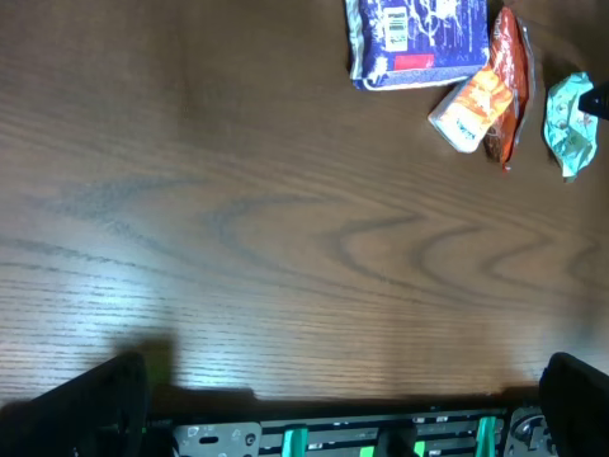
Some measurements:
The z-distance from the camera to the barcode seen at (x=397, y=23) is 333 mm.
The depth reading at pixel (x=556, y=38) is 459 mm.
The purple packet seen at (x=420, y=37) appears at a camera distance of 340 mm.
